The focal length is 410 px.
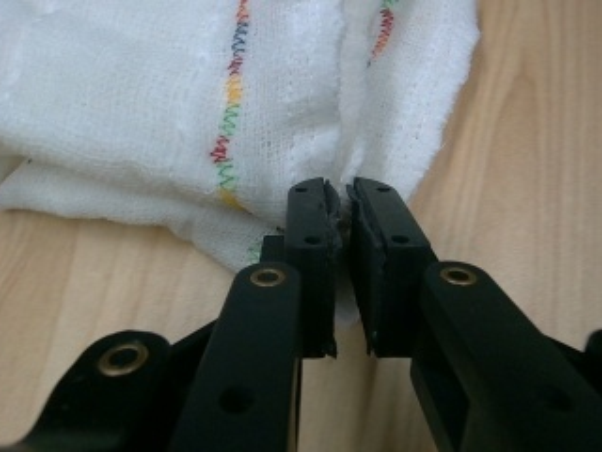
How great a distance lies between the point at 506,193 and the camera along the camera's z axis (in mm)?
113

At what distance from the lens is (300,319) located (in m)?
0.066

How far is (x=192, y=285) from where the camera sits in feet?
0.381

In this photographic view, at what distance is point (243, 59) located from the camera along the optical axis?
0.345ft

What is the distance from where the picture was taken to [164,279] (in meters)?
0.118

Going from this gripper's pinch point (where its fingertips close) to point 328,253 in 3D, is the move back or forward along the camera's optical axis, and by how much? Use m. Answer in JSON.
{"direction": "back", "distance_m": 0.029}

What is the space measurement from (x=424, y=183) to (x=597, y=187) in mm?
47

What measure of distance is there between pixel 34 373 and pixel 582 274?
5.83 inches

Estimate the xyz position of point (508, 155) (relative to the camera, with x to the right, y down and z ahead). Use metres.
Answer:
(0.061, -0.021, 0.117)

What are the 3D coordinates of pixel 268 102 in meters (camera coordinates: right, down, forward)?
(-0.008, -0.030, 0.098)

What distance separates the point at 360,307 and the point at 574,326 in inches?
2.17

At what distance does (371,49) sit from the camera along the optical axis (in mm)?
123

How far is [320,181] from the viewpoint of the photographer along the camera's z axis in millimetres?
97

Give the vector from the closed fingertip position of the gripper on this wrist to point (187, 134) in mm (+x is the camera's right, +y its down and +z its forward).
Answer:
(-38, -20, 5)

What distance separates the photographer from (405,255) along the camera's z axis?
0.074 meters

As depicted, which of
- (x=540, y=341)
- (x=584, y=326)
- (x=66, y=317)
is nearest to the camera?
(x=540, y=341)

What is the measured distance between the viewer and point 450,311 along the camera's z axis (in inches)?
2.47

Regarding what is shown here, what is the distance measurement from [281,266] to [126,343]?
28 millimetres

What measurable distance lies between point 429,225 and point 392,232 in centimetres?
3.9

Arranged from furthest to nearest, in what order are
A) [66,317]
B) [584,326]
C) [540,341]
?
[66,317] → [584,326] → [540,341]

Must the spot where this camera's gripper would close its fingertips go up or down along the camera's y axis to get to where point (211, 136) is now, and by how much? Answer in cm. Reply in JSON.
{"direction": "up", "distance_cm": 2.0}

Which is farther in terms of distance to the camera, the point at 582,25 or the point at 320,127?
the point at 582,25

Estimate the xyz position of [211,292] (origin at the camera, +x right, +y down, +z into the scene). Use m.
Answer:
(-0.025, 0.019, 0.114)

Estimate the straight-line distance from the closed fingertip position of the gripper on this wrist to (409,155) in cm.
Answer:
2.7

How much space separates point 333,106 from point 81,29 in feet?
0.280

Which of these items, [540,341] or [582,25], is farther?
[582,25]
